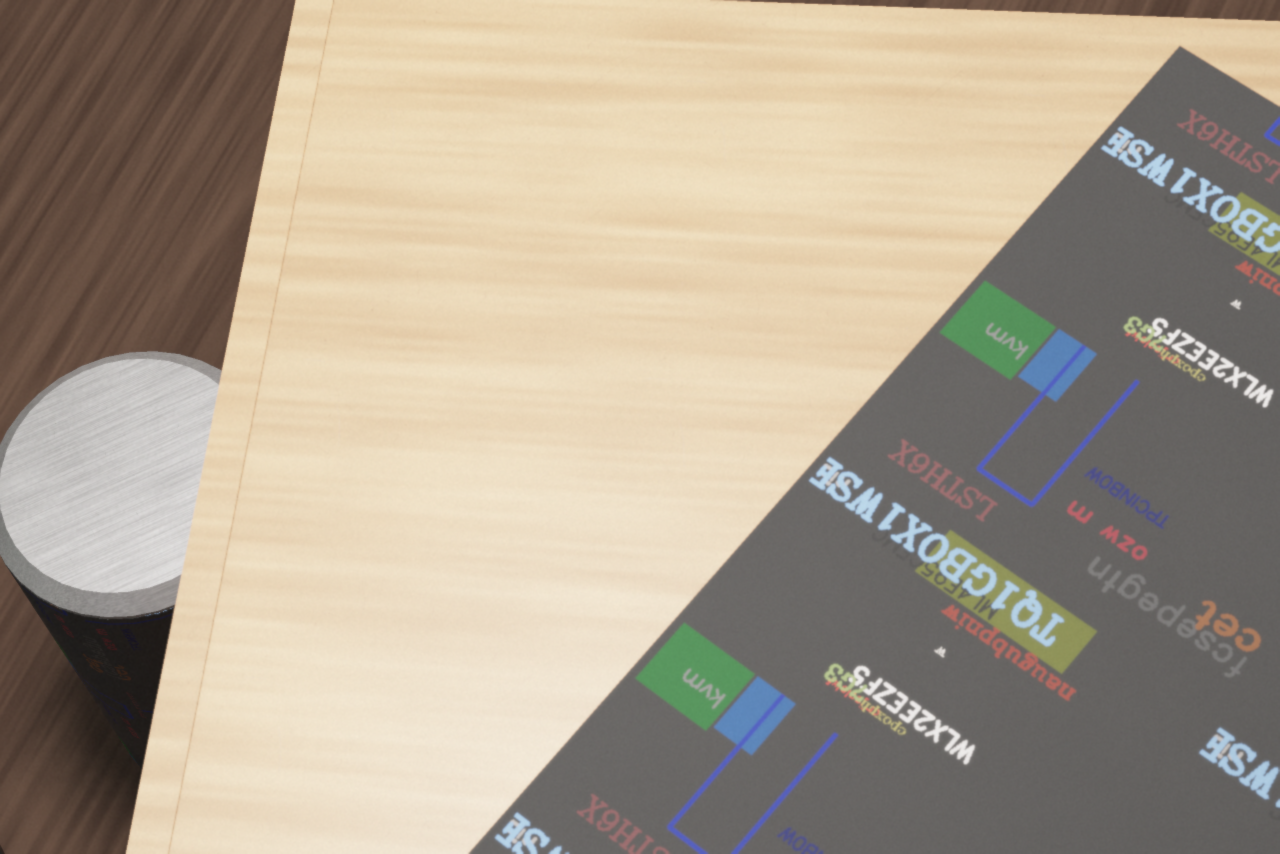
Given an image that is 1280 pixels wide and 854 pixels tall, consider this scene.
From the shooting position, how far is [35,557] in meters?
0.81

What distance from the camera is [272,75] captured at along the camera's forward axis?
1.01 meters

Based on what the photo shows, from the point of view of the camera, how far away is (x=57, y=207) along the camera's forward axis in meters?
0.99

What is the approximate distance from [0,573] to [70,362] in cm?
6.2

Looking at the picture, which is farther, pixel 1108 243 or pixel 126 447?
pixel 126 447

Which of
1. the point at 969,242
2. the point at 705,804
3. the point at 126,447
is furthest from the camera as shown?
the point at 126,447

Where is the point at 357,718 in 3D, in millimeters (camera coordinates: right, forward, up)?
(-46, 604, -48)

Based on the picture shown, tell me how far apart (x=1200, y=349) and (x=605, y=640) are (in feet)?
0.36

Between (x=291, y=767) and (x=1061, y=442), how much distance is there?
0.14 m

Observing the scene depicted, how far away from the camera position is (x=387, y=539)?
618 millimetres

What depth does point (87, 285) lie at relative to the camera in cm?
98.3

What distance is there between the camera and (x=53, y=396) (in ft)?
2.71

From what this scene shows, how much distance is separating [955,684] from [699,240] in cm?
10.1

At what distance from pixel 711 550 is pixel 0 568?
0.38 meters

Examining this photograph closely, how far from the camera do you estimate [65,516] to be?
0.81m

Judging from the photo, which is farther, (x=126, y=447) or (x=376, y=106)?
(x=126, y=447)

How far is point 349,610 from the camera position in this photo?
2.012 ft

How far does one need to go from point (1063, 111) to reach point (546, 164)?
0.299ft

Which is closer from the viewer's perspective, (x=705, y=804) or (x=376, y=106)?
(x=705, y=804)

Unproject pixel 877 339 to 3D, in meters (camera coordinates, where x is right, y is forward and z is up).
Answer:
(0.040, 0.624, 0.015)

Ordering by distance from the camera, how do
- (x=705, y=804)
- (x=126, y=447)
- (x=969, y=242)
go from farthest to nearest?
(x=126, y=447) → (x=969, y=242) → (x=705, y=804)

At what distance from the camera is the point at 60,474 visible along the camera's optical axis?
32.16 inches

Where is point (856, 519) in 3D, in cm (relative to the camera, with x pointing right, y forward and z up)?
(3.5, 59.6, -1.5)
